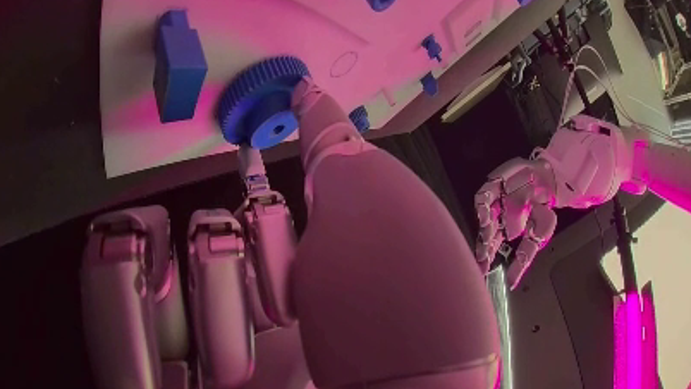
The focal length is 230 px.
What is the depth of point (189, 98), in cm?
6.9
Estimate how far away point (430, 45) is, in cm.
18.9
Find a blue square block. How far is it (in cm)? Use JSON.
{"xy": [177, 62], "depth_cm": 5.8}
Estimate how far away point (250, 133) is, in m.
0.128
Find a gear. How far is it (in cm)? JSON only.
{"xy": [265, 100], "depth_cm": 12.0}
